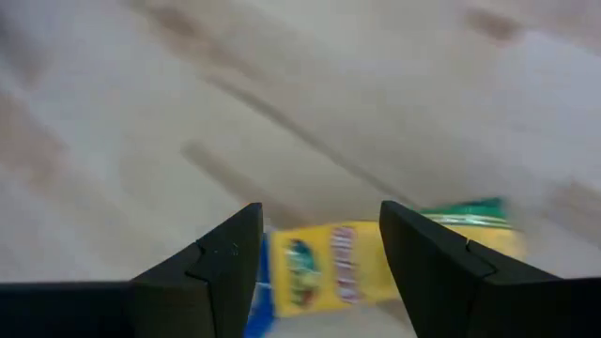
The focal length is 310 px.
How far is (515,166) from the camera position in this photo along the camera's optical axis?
0.126 metres

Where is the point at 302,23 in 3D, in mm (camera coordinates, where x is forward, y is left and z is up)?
(155, -2, 73)

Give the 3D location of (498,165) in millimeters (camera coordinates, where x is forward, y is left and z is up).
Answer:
(128, -84, 0)

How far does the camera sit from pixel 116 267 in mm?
186

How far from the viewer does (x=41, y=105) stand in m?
0.207

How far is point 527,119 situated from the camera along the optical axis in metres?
0.126

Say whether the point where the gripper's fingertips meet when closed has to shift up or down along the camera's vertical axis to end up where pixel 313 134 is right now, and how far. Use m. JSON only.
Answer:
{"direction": "up", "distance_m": 0.034}

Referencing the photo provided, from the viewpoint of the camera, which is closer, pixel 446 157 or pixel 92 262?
pixel 446 157

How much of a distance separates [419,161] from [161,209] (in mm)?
142

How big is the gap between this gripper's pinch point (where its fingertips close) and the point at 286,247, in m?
0.034

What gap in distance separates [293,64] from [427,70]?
2.53 inches

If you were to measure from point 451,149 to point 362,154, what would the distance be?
39 mm

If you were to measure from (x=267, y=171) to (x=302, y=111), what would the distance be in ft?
0.117

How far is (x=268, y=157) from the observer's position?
158 millimetres

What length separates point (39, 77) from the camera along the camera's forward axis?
208 mm

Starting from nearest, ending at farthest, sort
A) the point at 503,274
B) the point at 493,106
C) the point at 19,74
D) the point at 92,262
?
1. the point at 503,274
2. the point at 493,106
3. the point at 92,262
4. the point at 19,74

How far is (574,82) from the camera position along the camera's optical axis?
0.121m

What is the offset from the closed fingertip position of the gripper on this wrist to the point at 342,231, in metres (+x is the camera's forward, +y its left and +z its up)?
(0.019, -0.008, -0.009)

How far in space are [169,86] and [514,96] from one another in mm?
174

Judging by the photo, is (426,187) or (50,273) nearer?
(426,187)

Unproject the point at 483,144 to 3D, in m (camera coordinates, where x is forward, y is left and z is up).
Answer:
(0.130, -0.079, 0.010)

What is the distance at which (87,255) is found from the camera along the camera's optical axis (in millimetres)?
193

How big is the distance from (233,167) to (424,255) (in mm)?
111

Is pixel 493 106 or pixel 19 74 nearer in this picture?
pixel 493 106

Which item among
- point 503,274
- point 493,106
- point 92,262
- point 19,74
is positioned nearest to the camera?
point 503,274

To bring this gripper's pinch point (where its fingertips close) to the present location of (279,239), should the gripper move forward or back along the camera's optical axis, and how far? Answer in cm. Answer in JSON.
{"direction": "forward", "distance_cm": 2.7}

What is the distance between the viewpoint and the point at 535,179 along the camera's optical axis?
0.407 ft
